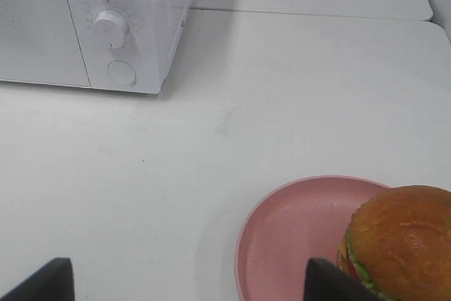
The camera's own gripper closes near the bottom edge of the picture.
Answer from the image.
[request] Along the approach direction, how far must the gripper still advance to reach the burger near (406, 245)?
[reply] About 15.7 centimeters, forward only.
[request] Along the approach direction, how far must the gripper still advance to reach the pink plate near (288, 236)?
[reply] About 24.7 centimeters, forward only.
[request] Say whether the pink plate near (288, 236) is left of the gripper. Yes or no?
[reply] no
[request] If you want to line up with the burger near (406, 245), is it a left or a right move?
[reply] Right, as far as I can tell.
